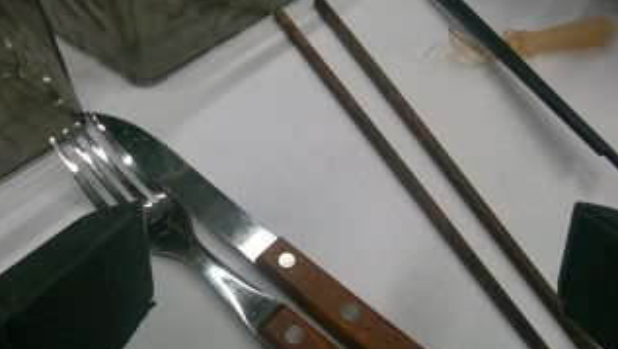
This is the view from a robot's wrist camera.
If I'm looking through this camera, how far away is the spot at pixel (164, 30)? I need it in cm.
20.0 cm
Camera distance of the spot at pixel (502, 322)? I need it in cm.
14.6 cm
camera to the spot at pixel (482, 299) distance pls
I need it in cm.
15.2 cm
What is the depth value of the spot at pixel (112, 155)? I need it in cm.
17.7 cm
Estimate how far from the lens the spot at pixel (47, 192) is. I need it in cm.
16.6 cm
Tell me the distance from the viewpoint to the spot at pixel (6, 67). I need it in cm.
14.8 cm
Find the depth of the spot at pixel (129, 346). I need it in cm.
13.1 cm
